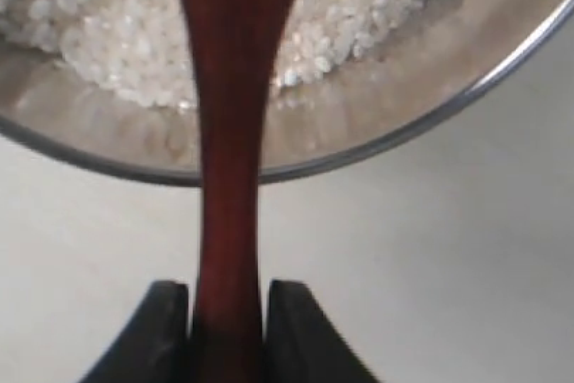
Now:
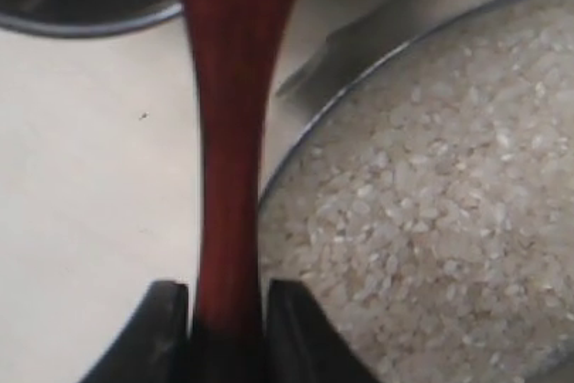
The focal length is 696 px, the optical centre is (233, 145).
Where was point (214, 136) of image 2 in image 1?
moved
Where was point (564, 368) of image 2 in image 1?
[383, 48]
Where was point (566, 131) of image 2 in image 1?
out of view
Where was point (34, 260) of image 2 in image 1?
out of view
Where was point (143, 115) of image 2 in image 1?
out of view
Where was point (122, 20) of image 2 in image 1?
out of view
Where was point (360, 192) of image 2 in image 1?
out of view
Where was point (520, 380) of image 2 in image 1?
[324, 65]
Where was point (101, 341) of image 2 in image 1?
out of view
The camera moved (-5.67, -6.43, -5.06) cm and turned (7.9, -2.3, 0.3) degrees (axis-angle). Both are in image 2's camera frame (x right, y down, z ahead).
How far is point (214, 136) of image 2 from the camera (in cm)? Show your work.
Same point in image 1: it moved, so can't triangulate
Estimated depth ≈ 8.9 cm
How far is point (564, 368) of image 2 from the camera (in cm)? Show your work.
Same point in image 1: (383, 48)
Lens distortion: small
Corrected for the turn = (383, 48) rotated by (-7.9, 2.3, -0.3) degrees = (411, 143)
Disparity in y = 143 - 368 = -225 px
Pixels from centre = 143 - 145 = -2 px
Depth = (focal length · move down - pixels from centre · move ahead) / disparity = (696 · (-6.43) - (-2) · (-5.06)) / (-225) = (-4475.28 - 10.12) / (-225) = -4485.4 / (-225) = 19.9 cm
